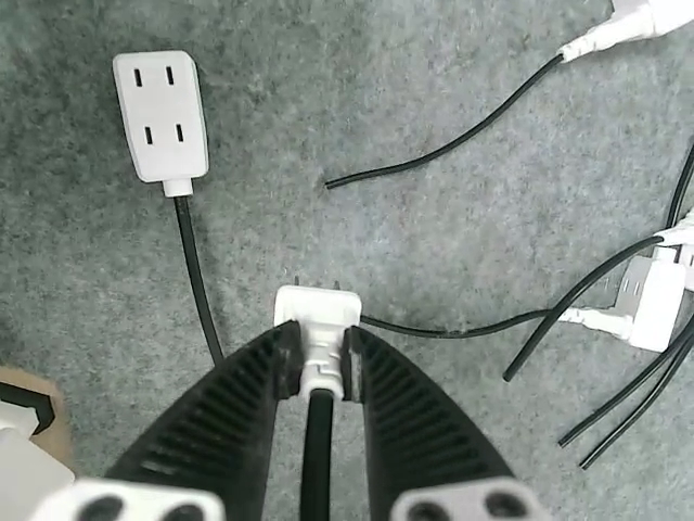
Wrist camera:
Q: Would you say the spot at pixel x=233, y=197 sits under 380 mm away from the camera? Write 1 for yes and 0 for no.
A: 1
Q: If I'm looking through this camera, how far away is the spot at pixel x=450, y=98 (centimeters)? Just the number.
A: 23.5
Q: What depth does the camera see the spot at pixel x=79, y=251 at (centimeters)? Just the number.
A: 22.3
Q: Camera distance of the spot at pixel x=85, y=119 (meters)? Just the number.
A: 0.208
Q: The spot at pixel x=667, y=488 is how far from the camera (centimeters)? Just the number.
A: 35.2
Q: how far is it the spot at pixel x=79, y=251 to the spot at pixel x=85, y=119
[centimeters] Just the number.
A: 5.8
